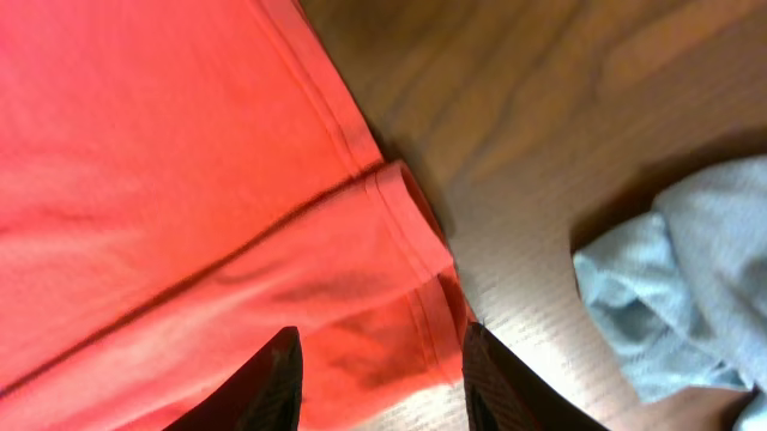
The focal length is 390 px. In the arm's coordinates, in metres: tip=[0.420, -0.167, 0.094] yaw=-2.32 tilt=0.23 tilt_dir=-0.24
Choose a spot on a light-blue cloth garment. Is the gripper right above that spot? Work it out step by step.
Light-blue cloth garment: at (672, 271)
Where the gripper would land: (403, 243)
Gap right in the image ≈ 0.114 m
Gap up in the image ≈ -0.003 m
Image right, in the arm's axes = (cos(yaw), sin(yaw)) = (cos(-2.32), sin(-2.32)) = (-0.681, -0.732)
Image up, in the arm's axes = (-sin(yaw), cos(yaw)) = (0.732, -0.681)
Move = gap right × image right + gap up × image up = 0.114 × (-0.681, -0.732) + (-0.003) × (0.732, -0.681) = (-0.080, -0.081) m
Target = tip + move = (0.420, -0.167) + (-0.080, -0.081) = (0.340, -0.248) m
Length of the move = √((-0.080)² + (-0.081)²) = 0.114 m
Lined up (within 0.02 m)? 0.114 ≥ 0.02, so no
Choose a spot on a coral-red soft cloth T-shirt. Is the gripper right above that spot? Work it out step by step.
Coral-red soft cloth T-shirt: at (213, 222)
Where the gripper would land: (403, 243)
Gap right in the image ≈ -0.099 m
Gap up in the image ≈ 0.005 m
Image right, in the arm's axes = (cos(yaw), sin(yaw)) = (cos(-2.32), sin(-2.32)) = (-0.681, -0.732)
Image up, in the arm's axes = (-sin(yaw), cos(yaw)) = (0.732, -0.681)
Move = gap right × image right + gap up × image up = -0.099 × (-0.681, -0.732) + 0.005 × (0.732, -0.681) = (0.071, 0.069) m
Target = tip + move = (0.420, -0.167) + (0.071, 0.069) = (0.491, -0.098) m
Length of the move = √(0.071² + 0.069²) = 0.099 m
Lined up (within 0.02 m)? 0.099 ≥ 0.02, so no
